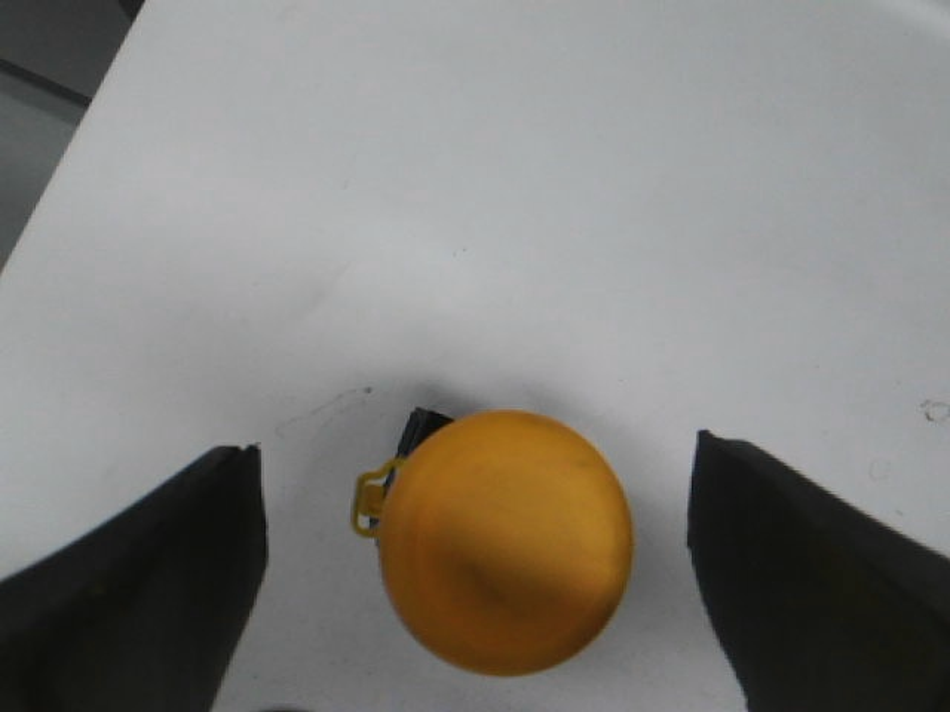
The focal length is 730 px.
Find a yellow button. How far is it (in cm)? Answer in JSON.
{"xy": [506, 533], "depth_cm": 10.7}
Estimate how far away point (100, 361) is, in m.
0.175
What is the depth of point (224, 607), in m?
0.100
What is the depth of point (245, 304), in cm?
18.1
